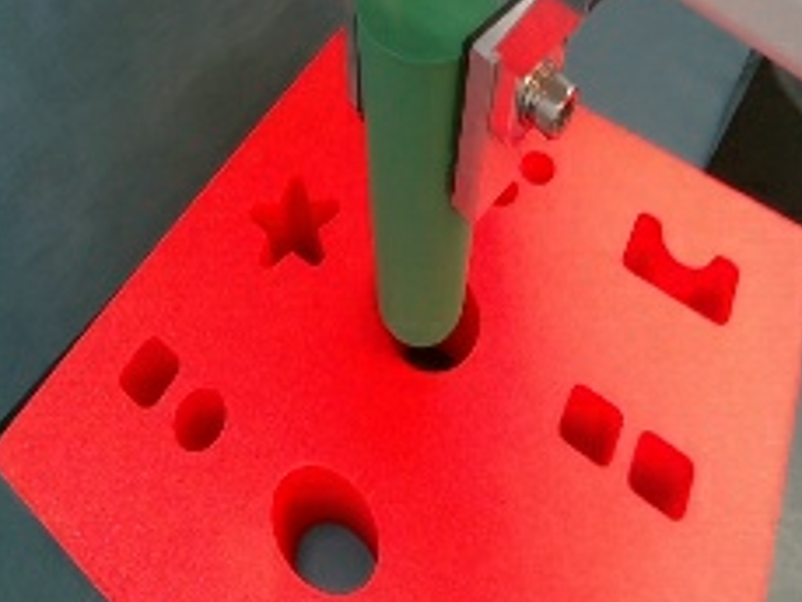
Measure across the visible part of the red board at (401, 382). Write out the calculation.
Actual size ≈ 25.3 cm
Edges: (88, 333), (790, 444)
Apparent size = √((790 − 88)² + (444 − 333)²) = 711 px
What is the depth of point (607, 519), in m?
0.174
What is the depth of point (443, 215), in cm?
14.5
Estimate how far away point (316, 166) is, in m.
0.243
